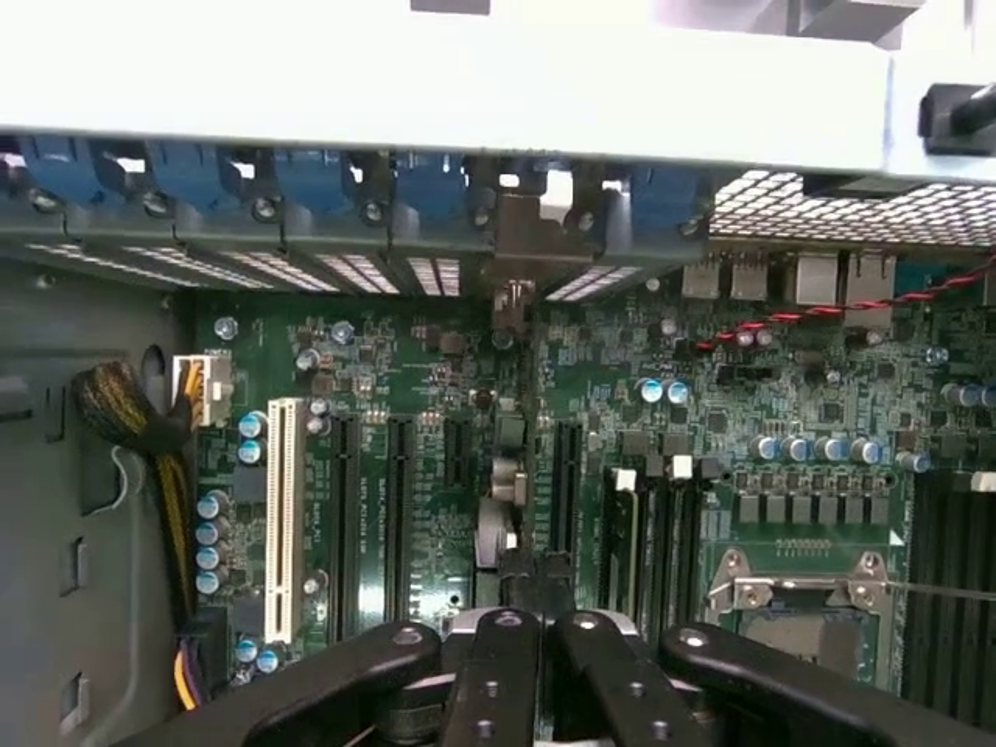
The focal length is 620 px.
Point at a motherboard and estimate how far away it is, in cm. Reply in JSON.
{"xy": [718, 475], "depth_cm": 21.9}
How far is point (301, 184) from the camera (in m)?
0.104
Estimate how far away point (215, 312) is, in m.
0.221
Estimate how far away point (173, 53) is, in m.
0.073
